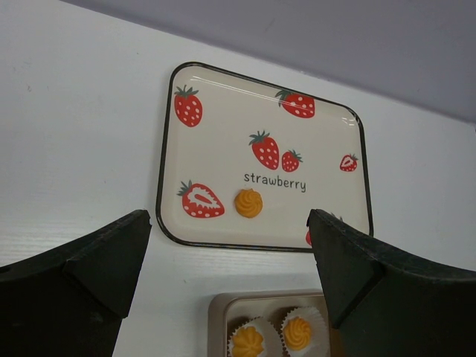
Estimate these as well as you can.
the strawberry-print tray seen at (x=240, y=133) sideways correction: 0.008 m to the right
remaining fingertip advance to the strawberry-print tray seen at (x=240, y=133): 0.254 m
